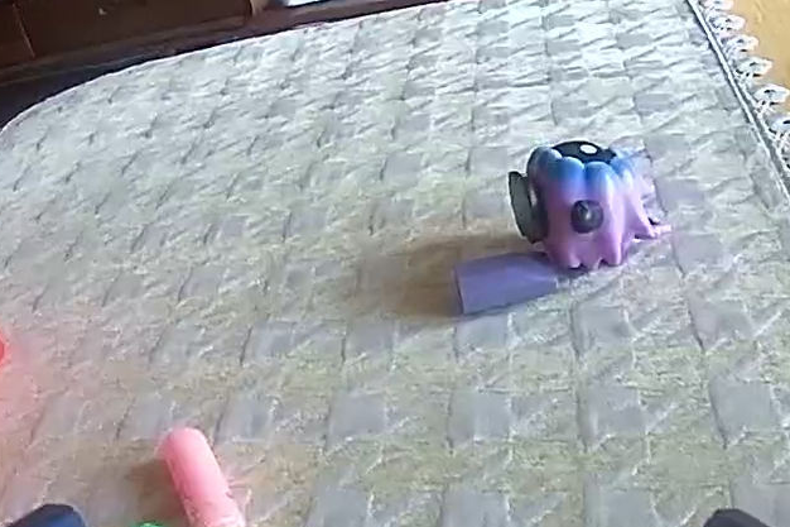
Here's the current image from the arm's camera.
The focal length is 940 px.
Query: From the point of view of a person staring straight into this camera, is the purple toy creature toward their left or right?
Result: left
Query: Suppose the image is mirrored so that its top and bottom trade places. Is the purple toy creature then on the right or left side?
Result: right
